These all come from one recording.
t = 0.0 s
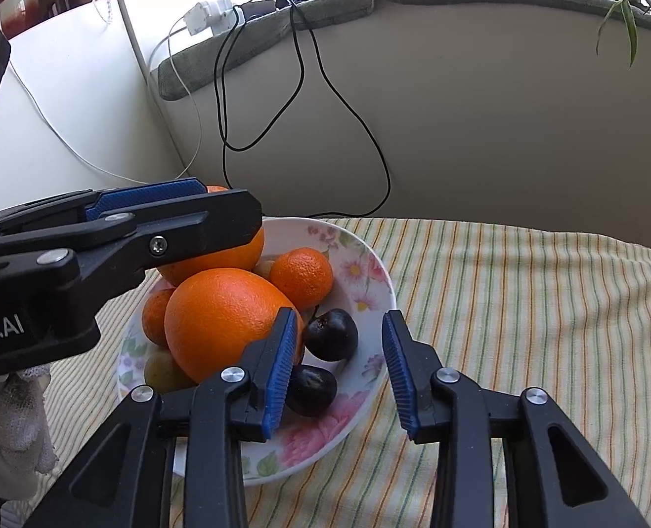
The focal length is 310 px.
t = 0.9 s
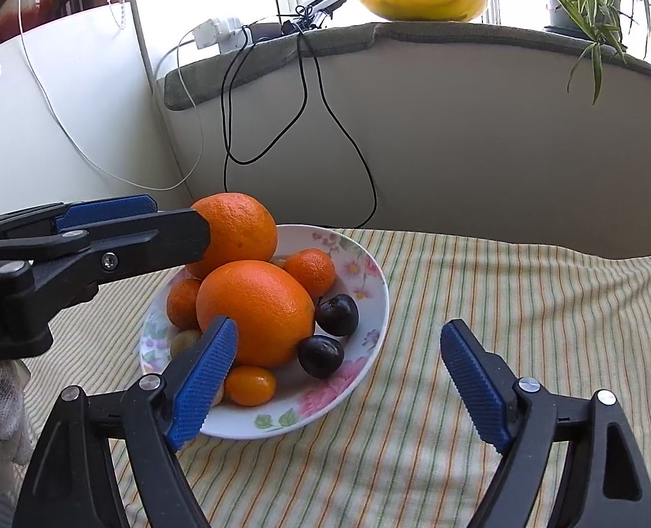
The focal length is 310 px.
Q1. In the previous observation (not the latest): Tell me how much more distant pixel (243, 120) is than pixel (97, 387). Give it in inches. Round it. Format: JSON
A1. {"value_in": 9}

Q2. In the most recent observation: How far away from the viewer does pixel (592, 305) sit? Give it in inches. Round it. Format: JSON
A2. {"value_in": 6}

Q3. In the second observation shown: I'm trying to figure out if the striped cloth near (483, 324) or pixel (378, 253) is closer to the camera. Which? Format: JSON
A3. {"value": "striped cloth near (483, 324)"}

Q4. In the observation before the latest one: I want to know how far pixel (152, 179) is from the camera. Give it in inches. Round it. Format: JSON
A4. {"value_in": 20}

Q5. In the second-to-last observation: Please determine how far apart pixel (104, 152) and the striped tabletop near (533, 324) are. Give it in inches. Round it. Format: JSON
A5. {"value_in": 25}

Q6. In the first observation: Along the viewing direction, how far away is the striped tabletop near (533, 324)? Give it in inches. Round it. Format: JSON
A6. {"value_in": 6}

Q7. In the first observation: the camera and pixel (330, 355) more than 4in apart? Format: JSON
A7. {"value": true}

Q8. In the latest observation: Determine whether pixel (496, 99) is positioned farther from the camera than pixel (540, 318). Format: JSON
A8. {"value": true}

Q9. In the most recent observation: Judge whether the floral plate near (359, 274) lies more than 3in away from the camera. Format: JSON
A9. {"value": true}

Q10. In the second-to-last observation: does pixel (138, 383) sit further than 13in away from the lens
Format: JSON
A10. {"value": false}

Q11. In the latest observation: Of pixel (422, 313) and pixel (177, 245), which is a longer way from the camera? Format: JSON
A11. {"value": "pixel (422, 313)"}

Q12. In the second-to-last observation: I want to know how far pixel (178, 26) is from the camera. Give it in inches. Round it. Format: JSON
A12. {"value_in": 17}

